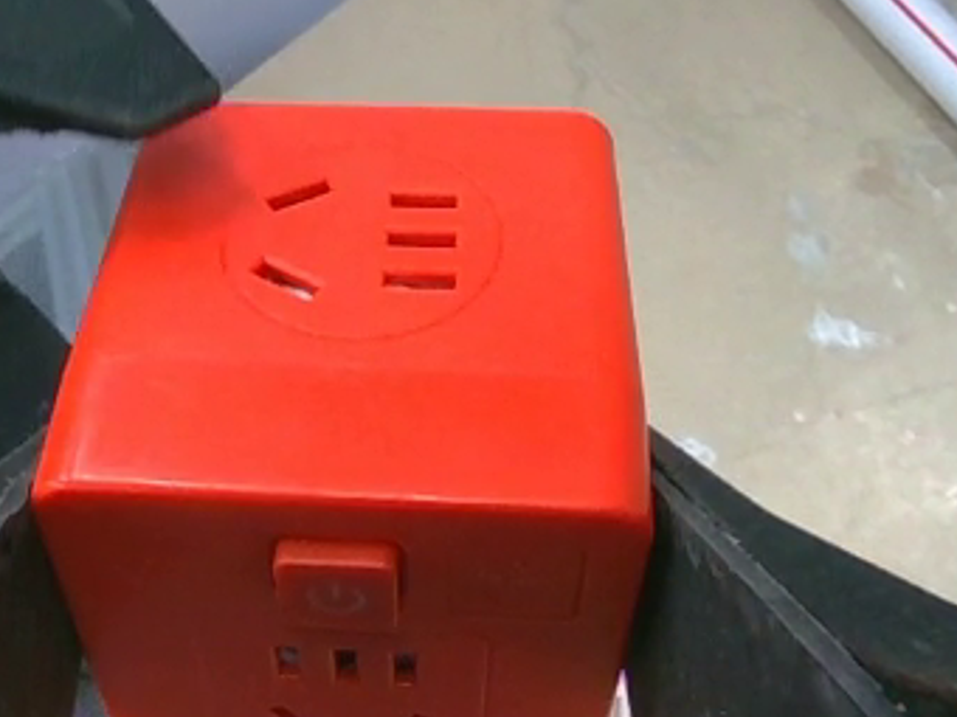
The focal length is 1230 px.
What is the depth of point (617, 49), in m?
0.560
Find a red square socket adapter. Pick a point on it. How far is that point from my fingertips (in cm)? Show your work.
Where the fingertips would meet: pixel (353, 431), depth ≈ 14.8 cm
Red square socket adapter: pixel (341, 493), depth ≈ 10.8 cm
Ahead = object depth - fingertip depth = 10.8 - 14.8 = -4.0 cm
Right of the fingertips ≈ 0.0 cm
Down from the fingertips ≈ -0.2 cm
Straight-line distance = √(ahead² + right² + down²) = √((-4.0)² + 0.0² + (-0.2)²) = 4.0 cm
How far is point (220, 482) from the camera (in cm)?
11.0
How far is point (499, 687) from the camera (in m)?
0.123
